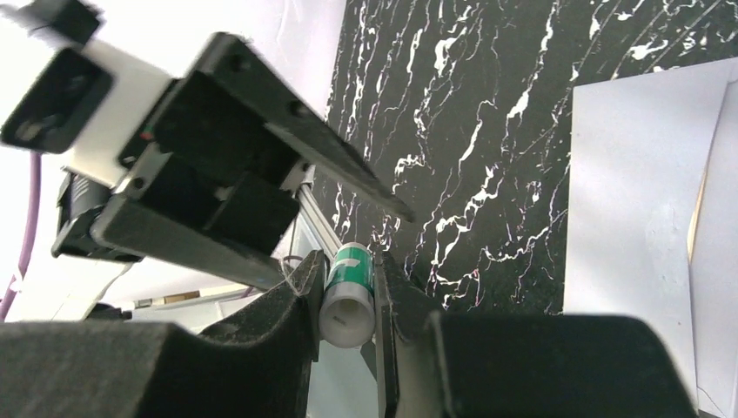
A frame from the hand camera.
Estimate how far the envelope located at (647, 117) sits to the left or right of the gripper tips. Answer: Should be 199 millimeters right.
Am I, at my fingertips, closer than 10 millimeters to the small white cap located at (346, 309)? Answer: no
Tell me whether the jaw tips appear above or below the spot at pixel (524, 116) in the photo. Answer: In the photo, the jaw tips are below the spot at pixel (524, 116).
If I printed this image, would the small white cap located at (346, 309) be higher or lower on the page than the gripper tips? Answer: The small white cap located at (346, 309) is lower in the image.
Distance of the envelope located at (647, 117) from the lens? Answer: Somewhere near 255 millimeters.
